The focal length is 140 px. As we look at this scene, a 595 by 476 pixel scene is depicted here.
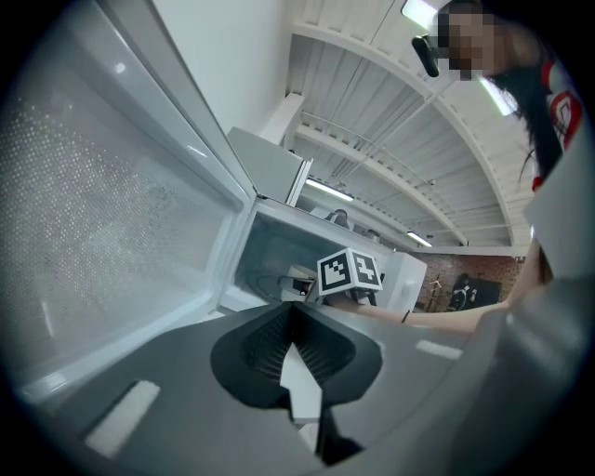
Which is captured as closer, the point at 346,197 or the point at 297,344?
the point at 297,344

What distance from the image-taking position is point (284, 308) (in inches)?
3.71

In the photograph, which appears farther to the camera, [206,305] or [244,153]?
[244,153]

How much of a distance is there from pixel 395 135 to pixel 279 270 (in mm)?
2260

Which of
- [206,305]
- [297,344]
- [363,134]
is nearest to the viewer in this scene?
[297,344]

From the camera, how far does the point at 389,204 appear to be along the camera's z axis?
118.06 inches

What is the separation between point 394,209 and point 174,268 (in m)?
4.057

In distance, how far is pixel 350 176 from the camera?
269.3 cm

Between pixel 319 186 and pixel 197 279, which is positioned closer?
pixel 197 279

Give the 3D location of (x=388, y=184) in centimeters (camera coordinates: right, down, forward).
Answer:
(180.4, -104.2, 239.1)

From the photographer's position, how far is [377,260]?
0.272m

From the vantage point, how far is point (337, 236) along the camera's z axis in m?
0.259

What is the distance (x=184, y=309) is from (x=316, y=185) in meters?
3.103

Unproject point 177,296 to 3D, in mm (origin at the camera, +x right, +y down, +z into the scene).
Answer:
(-130, 64, 119)

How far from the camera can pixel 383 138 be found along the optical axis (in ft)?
5.167

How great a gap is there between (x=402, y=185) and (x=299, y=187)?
2412 millimetres

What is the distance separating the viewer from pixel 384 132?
4.871ft

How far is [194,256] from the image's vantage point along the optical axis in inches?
5.39

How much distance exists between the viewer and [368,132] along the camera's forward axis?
1609mm

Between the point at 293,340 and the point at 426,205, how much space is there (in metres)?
3.414

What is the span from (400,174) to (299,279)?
2864mm

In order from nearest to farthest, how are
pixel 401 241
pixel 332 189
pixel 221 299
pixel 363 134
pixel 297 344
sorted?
pixel 297 344
pixel 221 299
pixel 363 134
pixel 332 189
pixel 401 241

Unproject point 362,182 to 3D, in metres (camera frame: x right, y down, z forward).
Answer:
(1.396, -1.167, 2.729)
